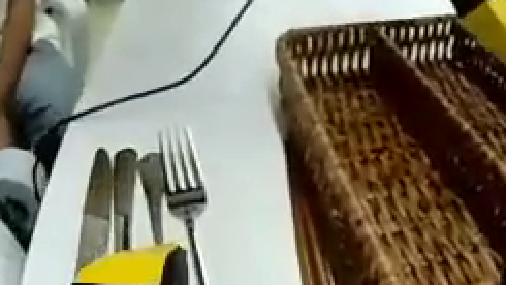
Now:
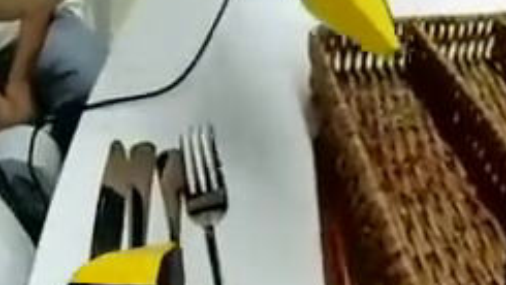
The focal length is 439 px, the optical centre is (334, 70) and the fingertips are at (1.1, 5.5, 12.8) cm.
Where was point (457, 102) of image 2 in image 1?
[420, 98]
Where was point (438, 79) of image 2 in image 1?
[401, 78]
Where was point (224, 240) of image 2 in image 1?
[201, 230]
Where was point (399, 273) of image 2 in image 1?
[369, 254]
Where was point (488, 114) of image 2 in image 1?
[450, 107]
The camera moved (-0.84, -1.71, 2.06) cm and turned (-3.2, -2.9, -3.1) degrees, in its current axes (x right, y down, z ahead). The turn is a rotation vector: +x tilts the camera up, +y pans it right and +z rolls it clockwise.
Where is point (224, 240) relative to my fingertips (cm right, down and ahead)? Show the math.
In image 1: (201, 230)
Lens distortion: noticeable, but triangulation still works here
Without the rotation = (201, 230) rotated by (3.2, 2.9, 3.1) degrees = (220, 194)
Shift in y = 194 - 240 = -46 px
Pixels from centre = 194 - 70 = 124 px
Depth = (focal length * move down - pixels from centre * move ahead) / shift = (439 * (-1.71) - 124 * 2.06) / (-46) = (-750.69 - 255.44) / (-46) = -1006.13 / (-46) = 21.9 cm
Right of the camera ≈ -6.0 cm
Down from the camera ≈ 9.3 cm
From the fingertips = (right, down, depth) - fingertips = (-6.0, 9.3, 21.9) - (1.1, 5.5, 12.8) = (-7.1, 3.8, 9.1) cm
If I closed now, would that point be between the fingertips? no
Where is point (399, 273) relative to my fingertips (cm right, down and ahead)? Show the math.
In image 1: (369, 254)
Lens distortion: too large to triangulate
Depth ≈ 15.4 cm
Right of the camera ≈ 2.5 cm
Down from the camera ≈ 7.8 cm
From the fingertips = (right, down, depth) - fingertips = (2.5, 7.8, 15.4) - (1.1, 5.5, 12.8) = (1.4, 2.3, 2.6) cm
If I closed now, would that point be between the fingertips? no
